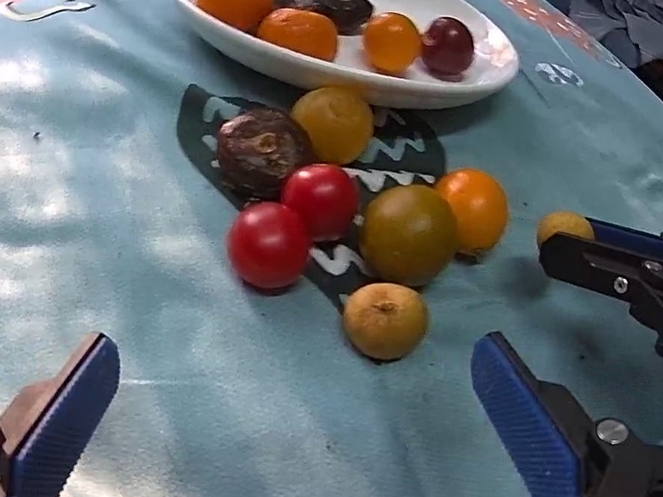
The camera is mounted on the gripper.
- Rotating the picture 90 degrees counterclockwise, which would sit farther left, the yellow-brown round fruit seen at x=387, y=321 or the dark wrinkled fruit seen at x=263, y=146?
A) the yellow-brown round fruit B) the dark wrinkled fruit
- B
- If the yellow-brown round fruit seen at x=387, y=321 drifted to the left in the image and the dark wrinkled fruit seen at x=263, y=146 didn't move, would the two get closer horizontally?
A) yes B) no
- A
